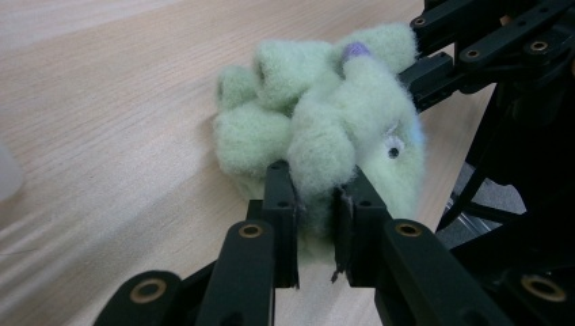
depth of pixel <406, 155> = 99 millimetres.
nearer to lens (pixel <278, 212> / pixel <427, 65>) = Pixel <278, 212>.
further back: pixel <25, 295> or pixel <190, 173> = Pixel <190, 173>.
